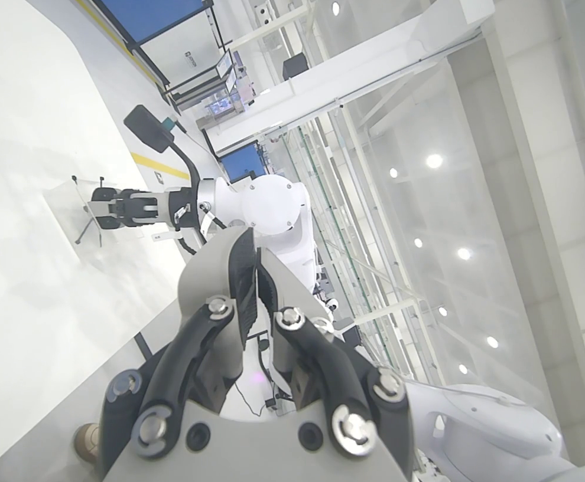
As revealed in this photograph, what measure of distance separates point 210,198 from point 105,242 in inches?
7.12

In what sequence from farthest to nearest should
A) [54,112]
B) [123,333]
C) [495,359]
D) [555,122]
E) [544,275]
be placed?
1. [495,359]
2. [544,275]
3. [555,122]
4. [54,112]
5. [123,333]

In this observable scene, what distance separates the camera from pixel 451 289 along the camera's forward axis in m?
3.933

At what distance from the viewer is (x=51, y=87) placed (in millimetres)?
373

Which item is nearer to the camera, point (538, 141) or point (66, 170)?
point (66, 170)

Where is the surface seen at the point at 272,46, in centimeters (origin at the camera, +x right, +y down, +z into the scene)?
(-35.4, -312.9, 433.2)

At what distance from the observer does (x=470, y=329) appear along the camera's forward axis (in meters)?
3.863

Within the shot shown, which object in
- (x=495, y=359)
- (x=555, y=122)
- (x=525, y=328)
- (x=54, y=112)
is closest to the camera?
(x=54, y=112)

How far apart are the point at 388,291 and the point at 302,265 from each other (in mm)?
4923

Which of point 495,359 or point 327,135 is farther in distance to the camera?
point 327,135

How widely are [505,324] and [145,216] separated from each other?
4159 millimetres

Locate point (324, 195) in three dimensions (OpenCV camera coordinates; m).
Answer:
(0.541, -0.815, 4.910)

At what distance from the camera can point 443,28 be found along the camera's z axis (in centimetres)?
235.5

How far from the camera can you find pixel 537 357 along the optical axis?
3.169m

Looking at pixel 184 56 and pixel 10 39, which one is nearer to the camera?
pixel 10 39

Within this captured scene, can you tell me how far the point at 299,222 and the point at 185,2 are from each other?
3.151m

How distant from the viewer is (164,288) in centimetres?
45.9

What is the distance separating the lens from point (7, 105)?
27.9 cm

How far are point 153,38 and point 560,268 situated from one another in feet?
13.959

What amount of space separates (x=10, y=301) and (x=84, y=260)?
0.106 metres

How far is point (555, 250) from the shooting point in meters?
2.460

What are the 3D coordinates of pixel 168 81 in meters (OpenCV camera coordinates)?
(-1.579, -2.017, 3.199)

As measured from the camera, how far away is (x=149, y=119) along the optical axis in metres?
0.291
